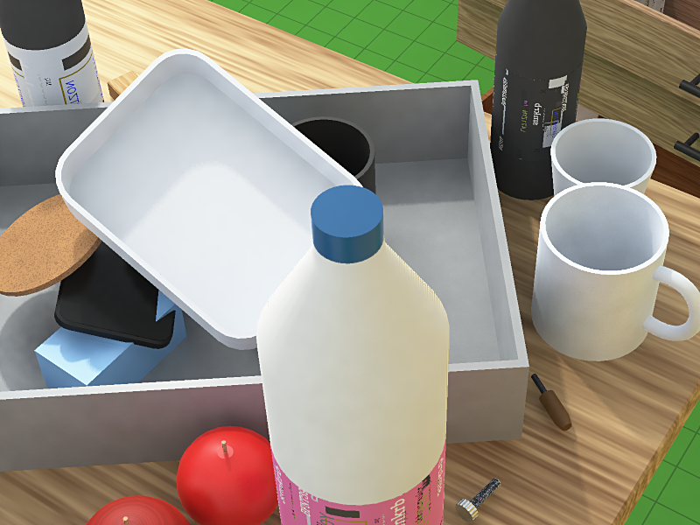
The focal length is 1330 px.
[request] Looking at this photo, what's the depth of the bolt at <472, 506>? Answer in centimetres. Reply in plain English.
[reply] The bolt at <472, 506> has a depth from the camera of 79.4 centimetres.
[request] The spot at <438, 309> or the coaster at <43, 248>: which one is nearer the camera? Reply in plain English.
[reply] Of the spot at <438, 309> and the coaster at <43, 248>, nearest the camera position is the spot at <438, 309>.
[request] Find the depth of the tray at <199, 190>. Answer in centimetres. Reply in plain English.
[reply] The tray at <199, 190> lies at roughly 85.8 centimetres from the camera.
